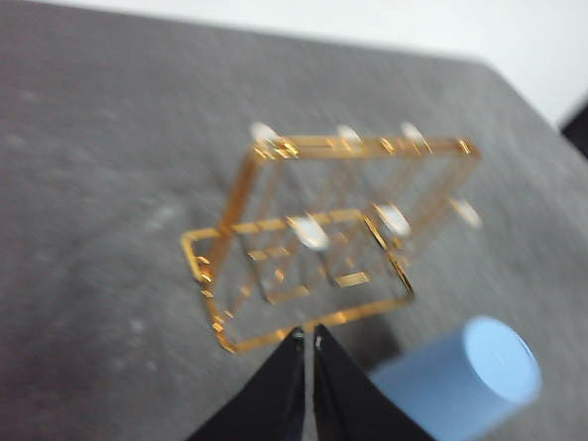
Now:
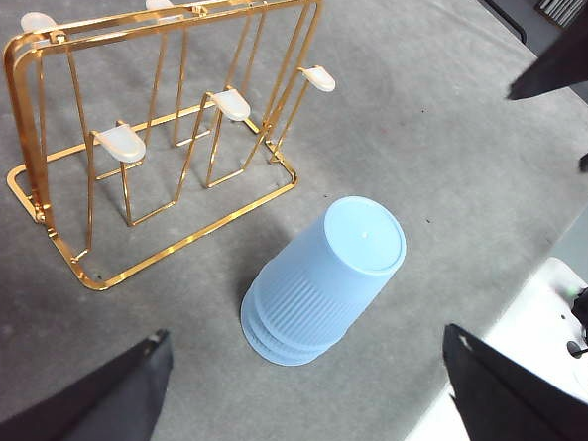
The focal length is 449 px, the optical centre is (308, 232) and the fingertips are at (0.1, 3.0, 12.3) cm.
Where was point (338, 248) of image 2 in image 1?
[475, 363]
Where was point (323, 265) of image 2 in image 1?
[457, 377]
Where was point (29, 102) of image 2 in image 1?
[245, 187]
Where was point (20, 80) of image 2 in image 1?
[246, 172]
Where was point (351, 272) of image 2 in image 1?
[486, 390]
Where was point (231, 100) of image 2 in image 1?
[392, 214]
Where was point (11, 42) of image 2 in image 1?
[251, 144]
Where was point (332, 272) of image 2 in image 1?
[465, 386]
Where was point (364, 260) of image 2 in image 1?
[500, 381]
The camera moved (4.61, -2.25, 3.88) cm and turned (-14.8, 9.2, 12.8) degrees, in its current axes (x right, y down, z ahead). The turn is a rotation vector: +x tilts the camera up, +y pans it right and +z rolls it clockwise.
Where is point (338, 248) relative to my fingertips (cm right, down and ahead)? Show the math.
Match in image 1: (475, 363)
Lens distortion: small
With the camera's turn undone = (475, 363) rotated by (14.8, -9.2, -12.8) degrees = (404, 212)
Parallax in x = 404 − 338 = 66 px
Pixels from centre = 404 − 308 = 96 px
Depth = (focal length × move right − pixels from centre × move ahead) / parallax = (449 × 4.61 − 96 × 3.88) / 66 = (2069.89 − 372.48) / 66 = 1697.41 / 66 = 25.7 cm
Right of the camera = (x − centre x) × depth / focal length = (338 − 308) × 25.7 / 449 = 1.7 cm
Down from the camera = (y − centre y) × depth / focal length = (248 − 232) × 25.7 / 449 = 0.9 cm
Offset = (right, down, depth) − fingertips = (1.7, 0.9, 25.7) − (0.1, 3.0, 12.3) = (1.6, -2.1, 13.4) cm
Between the fingers? no
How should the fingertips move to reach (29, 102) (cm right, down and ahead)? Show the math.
Match in image 1: (245, 187)
Lens distortion: small
With the camera's turn undone = (245, 187) rotated by (14.8, -9.2, -12.8) degrees = (140, 86)
Parallax in x = 140 − 29 = 111 px
Pixels from centre = 140 − 308 = -168 px
Depth = (focal length × move right − pixels from centre × move ahead) / parallax = (449 × 4.61 − (-168) × 3.88) / 111 = (2069.89 − (-651.84)) / 111 = 2721.73 / 111 = 24.5 cm
Right of the camera = (x − centre x) × depth / focal length = (29 − 308) × 24.5 / 449 = -15.2 cm
Down from the camera = (y − centre y) × depth / focal length = (102 − 232) × 24.5 / 449 = -7.1 cm
Offset = (right, down, depth) − fingertips = (-15.2, -7.1, 24.5) − (0.1, 3.0, 12.3) = (-15.3, -10.1, 12.2) cm
Between the fingers? no
